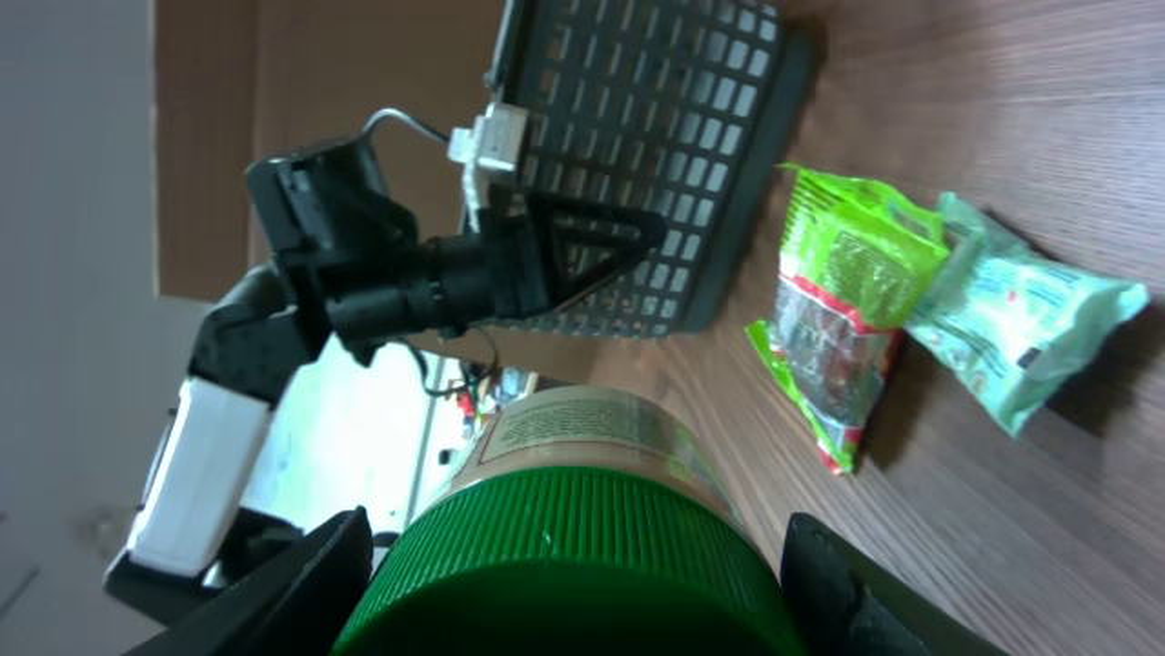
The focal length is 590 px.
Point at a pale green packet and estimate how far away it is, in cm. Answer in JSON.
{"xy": [1016, 316], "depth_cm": 27.2}
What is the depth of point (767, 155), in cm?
57.2
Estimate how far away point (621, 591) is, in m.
0.069
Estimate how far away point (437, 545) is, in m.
0.074
